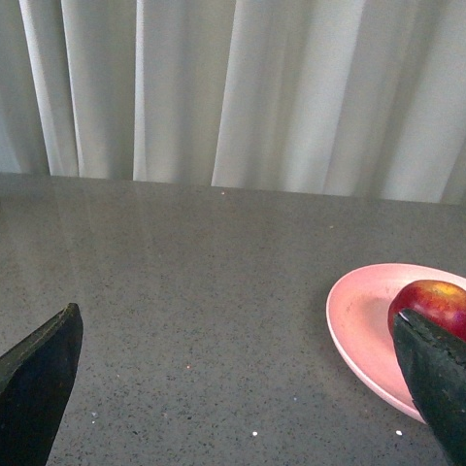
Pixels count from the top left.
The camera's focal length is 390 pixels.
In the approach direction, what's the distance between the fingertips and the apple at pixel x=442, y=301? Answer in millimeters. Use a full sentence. The apple at pixel x=442, y=301 lies ahead of the gripper tips, along the gripper axis, by 204mm.
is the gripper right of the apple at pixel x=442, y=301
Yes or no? no
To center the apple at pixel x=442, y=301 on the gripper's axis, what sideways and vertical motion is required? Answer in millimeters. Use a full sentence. In gripper coordinates, pointing the fingers straight at the apple at pixel x=442, y=301 calls for a shift of 219mm right and 161mm down.
